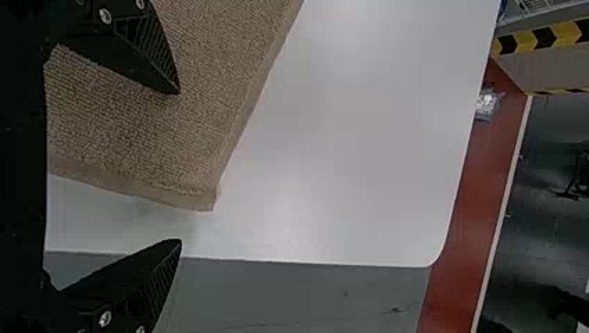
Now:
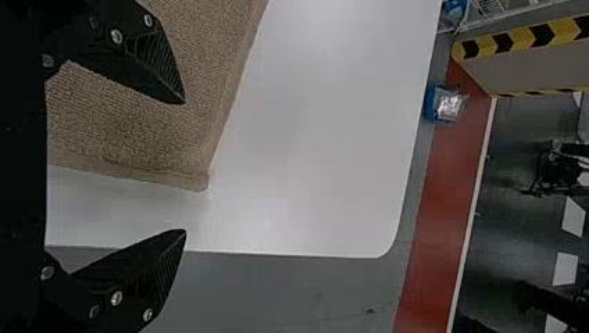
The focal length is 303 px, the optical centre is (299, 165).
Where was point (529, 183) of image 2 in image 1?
[565, 185]
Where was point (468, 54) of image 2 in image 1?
[505, 50]
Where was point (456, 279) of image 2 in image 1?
[482, 282]
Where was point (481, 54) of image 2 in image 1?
[519, 50]
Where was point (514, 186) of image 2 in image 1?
[548, 188]
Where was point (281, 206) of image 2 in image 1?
[343, 218]
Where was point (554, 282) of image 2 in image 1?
[587, 289]
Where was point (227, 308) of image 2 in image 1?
[255, 301]
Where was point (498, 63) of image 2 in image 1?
[537, 59]
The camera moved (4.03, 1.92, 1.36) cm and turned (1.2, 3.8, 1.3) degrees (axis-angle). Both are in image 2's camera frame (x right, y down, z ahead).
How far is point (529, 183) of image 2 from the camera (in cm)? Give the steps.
In image 1: (565, 185)
Lens distortion: small
Without the rotation = (565, 185) rotated by (-1.2, -3.8, -1.3) degrees = (532, 185)
Disparity in x = 532 - 529 = 3 px, too small to triangulate
Depth ≈ 354.3 cm
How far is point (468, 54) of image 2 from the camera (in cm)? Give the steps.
In image 1: (505, 50)
Lens distortion: small
Without the rotation = (505, 50) rotated by (-1.2, -3.8, -1.3) degrees = (473, 58)
Disparity in x = 473 - 468 = 5 px, too small to triangulate
Depth ≈ 203.8 cm
